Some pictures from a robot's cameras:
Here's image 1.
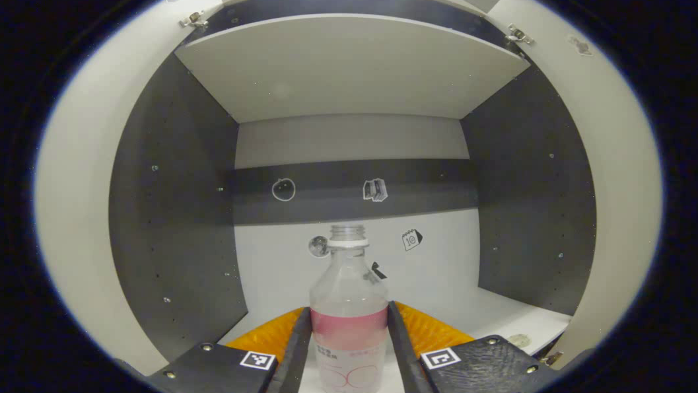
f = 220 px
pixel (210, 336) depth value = 18.3 centimetres
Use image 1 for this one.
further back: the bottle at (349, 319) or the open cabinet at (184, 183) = The open cabinet
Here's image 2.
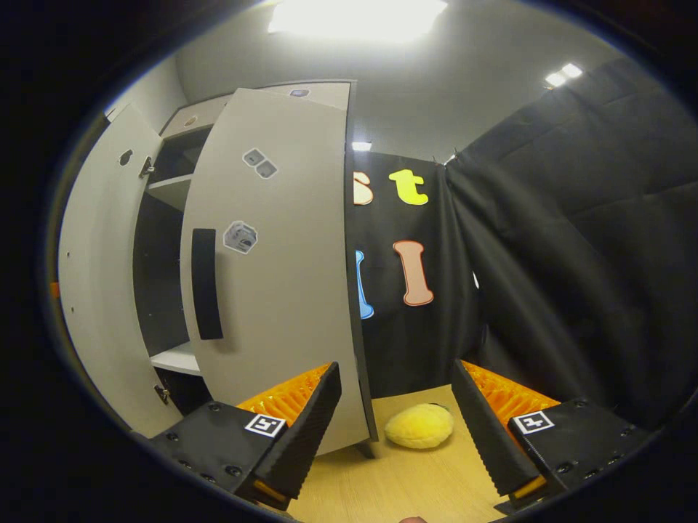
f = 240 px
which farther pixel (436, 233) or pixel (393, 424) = Pixel (436, 233)
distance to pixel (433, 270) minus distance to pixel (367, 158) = -17.0 centimetres
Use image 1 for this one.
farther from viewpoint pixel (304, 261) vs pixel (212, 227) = Pixel (304, 261)
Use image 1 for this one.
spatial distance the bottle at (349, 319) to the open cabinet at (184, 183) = 25.2 centimetres
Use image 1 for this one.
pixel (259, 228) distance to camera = 37.3 centimetres
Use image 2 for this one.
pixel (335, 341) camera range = 36.2 centimetres
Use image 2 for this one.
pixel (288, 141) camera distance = 39.6 centimetres
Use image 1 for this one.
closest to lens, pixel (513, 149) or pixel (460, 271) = Pixel (513, 149)
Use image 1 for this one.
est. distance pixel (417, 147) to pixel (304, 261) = 35.0 centimetres
